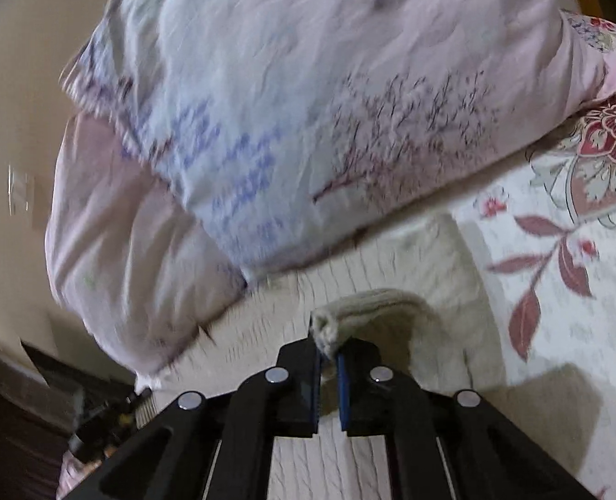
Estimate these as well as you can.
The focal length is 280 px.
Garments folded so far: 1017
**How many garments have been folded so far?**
1017 garments

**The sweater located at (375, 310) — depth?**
11.1 centimeters

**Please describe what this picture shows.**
A black gripper is pinching a cream ribbed garment that lies on a floral-patterned bed cover beside pale pillows, one of them printed with purple plants.

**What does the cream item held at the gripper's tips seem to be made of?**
It seems to be made of soft, ribbed knit fabric.

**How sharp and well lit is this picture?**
The picture is rather dim and a little soft or blurry.

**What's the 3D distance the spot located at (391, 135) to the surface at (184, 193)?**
19.9 centimeters

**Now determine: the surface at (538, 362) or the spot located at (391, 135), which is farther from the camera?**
the spot located at (391, 135)

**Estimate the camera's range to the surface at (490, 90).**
11.6 centimeters

